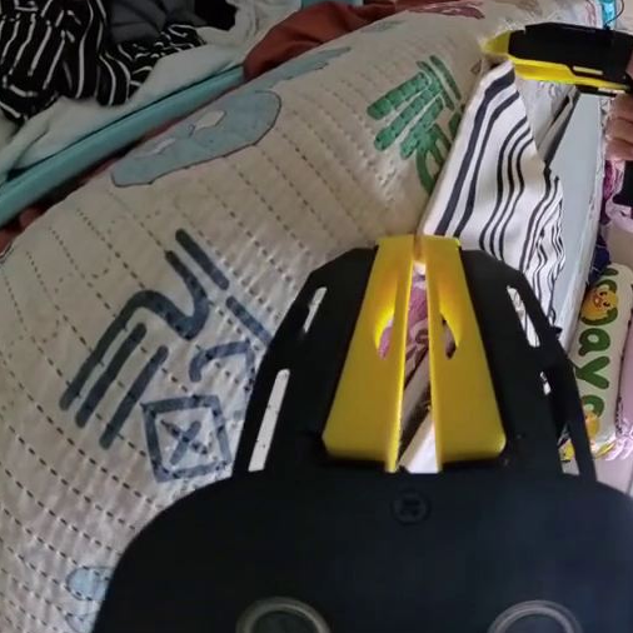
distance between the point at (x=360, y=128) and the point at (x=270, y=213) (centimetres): 5.4
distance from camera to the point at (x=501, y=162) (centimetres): 19.5
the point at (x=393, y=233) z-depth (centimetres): 14.0
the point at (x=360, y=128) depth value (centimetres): 12.5
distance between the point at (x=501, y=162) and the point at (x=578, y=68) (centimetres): 8.4
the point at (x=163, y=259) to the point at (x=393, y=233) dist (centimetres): 8.9
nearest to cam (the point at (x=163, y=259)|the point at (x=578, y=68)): point at (x=163, y=259)
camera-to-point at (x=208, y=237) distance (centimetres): 10.1
